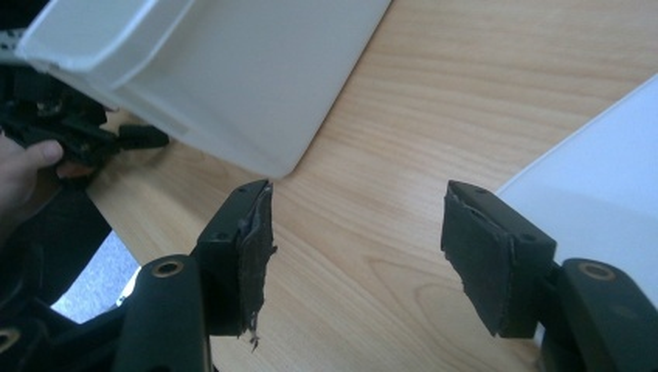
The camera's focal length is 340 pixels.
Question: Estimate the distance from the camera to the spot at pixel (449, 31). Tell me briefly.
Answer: Roughly 8.8 inches.

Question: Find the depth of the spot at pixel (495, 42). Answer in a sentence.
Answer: That's 8.0 inches.

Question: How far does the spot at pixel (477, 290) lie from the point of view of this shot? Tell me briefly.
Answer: Looks like 3.3 inches.

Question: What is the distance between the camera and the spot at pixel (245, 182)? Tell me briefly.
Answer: 10.2 inches, roughly.

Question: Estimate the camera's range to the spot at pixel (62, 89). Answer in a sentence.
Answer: Its depth is about 11.9 inches.

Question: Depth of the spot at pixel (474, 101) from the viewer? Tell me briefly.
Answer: About 7.6 inches from the camera.

